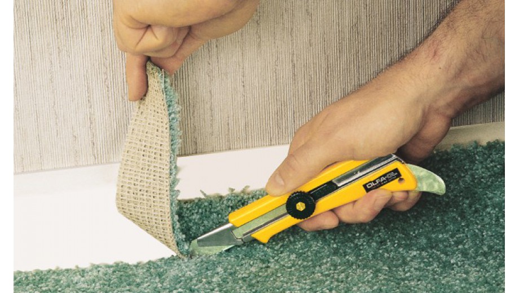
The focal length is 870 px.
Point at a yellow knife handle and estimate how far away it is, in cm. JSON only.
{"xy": [324, 201], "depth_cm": 60.3}
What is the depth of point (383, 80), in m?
0.628
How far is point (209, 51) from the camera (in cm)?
64.8
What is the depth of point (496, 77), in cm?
63.9
